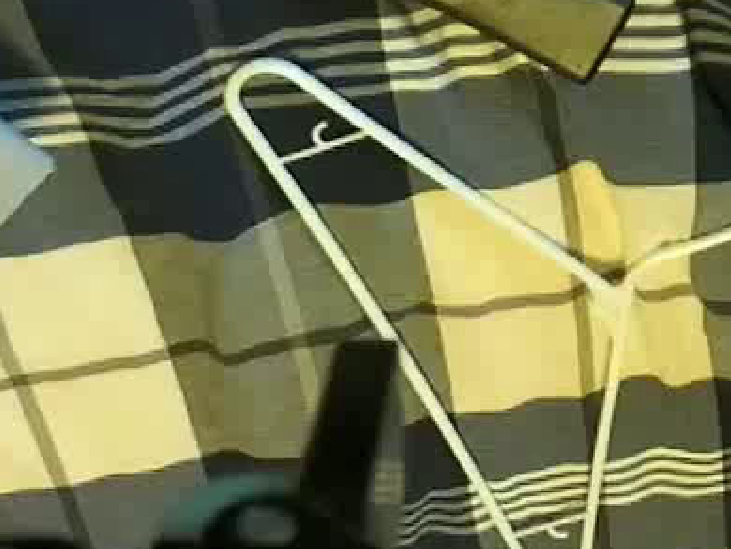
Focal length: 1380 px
**hey which is further back, the surface at [473, 368] or the surface at [607, 119]**
The surface at [473, 368].

**Find the depth of the surface at [176, 321]. Measure in cm.**
Roughly 74.1 centimetres.

**is the surface at [609, 280] closer than 50 centimetres to the camera**
No.

